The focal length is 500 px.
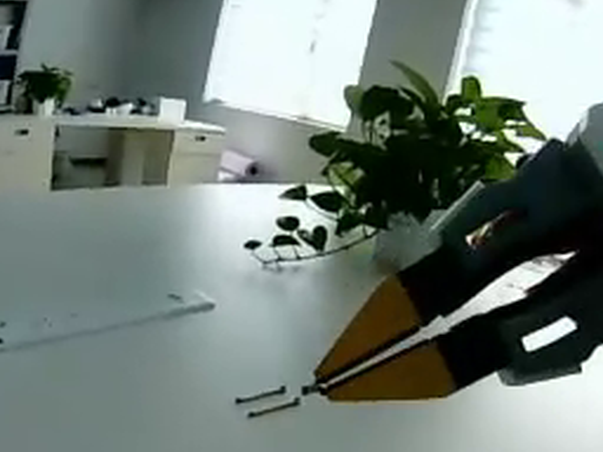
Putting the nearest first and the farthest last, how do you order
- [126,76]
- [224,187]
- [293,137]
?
[224,187]
[293,137]
[126,76]

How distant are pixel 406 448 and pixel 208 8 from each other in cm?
472.1

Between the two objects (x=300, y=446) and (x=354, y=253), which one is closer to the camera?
(x=300, y=446)

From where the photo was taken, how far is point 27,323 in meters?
0.444

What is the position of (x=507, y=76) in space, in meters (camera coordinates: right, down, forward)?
(1.078, -0.838, 2.435)

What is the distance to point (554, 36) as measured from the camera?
2228 mm

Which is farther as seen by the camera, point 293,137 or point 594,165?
point 293,137

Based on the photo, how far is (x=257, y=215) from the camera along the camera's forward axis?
106.4cm

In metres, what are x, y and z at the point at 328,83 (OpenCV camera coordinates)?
(0.184, -1.007, 3.406)

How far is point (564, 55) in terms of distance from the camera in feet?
7.213

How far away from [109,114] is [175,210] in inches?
108.75

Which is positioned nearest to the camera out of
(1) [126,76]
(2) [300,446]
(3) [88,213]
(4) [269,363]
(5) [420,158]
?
(2) [300,446]

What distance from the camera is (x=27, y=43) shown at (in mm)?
4420

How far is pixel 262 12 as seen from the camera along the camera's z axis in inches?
154.31

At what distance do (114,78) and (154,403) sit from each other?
5.626m

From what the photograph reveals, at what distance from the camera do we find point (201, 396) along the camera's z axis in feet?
1.292

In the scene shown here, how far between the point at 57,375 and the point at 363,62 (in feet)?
9.715

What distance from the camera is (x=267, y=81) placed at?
3849 mm

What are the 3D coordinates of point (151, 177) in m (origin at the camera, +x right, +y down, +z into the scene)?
(-1.051, -0.366, 3.428)

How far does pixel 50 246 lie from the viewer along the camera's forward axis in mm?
665

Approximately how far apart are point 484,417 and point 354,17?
3239 mm

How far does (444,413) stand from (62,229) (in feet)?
2.090

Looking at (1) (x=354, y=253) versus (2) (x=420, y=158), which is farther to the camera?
(1) (x=354, y=253)
